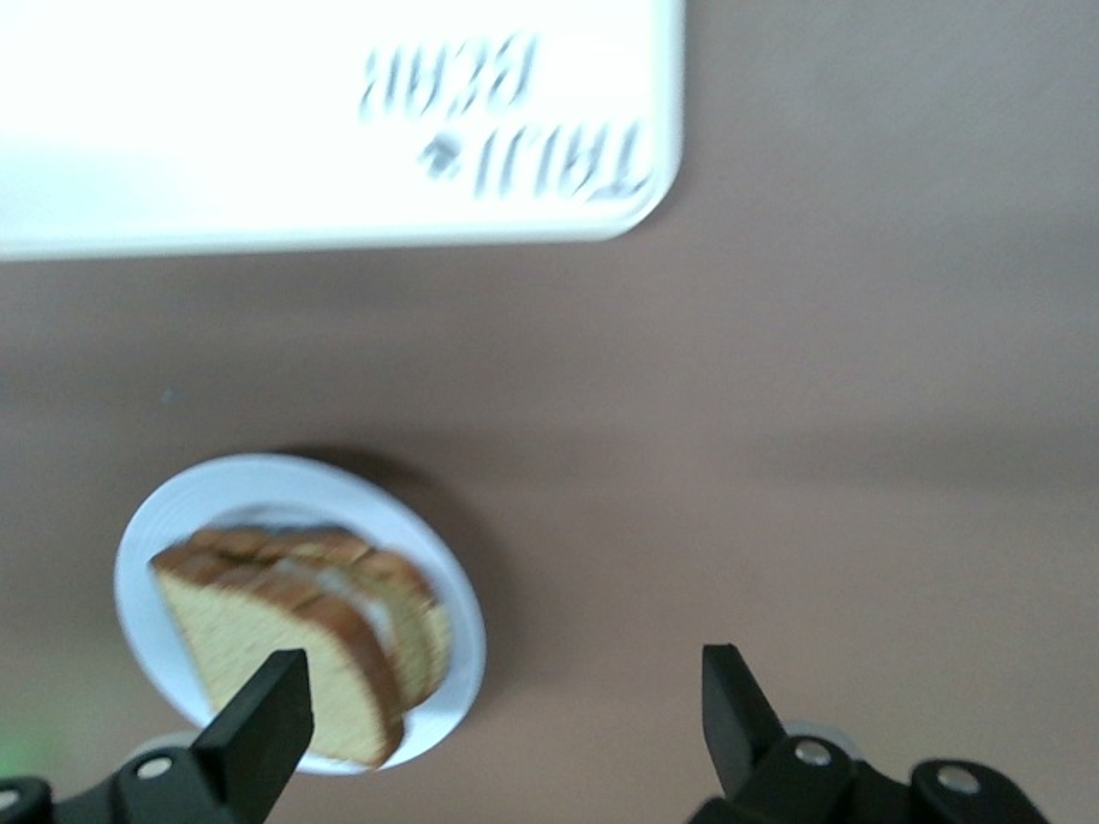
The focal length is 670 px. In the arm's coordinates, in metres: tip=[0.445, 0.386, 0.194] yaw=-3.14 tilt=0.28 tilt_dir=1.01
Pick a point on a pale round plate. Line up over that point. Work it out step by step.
Pale round plate: at (268, 490)
Spot straight below the gripper: (586, 400)
Error right in the image ~ -0.165 m
Error up in the image ~ -0.047 m
Image right, in the arm's axes = (cos(yaw), sin(yaw)) = (cos(-3.14), sin(-3.14)) = (-1.000, -0.002)
Image up, in the arm's axes = (-sin(yaw), cos(yaw)) = (0.002, -1.000)
Move = error right * image right + error up * image up = -0.165 * (-1.000, -0.002) + (-0.047) * (0.002, -1.000) = (0.165, 0.047) m
Goal = tip + move = (0.445, 0.386) + (0.165, 0.047) = (0.610, 0.433) m
Distance to move = sqrt(0.165**2 + 0.047**2) = 0.172 m
Lined up to begin with (within 0.02 m)? 0.172 >= 0.02, so no
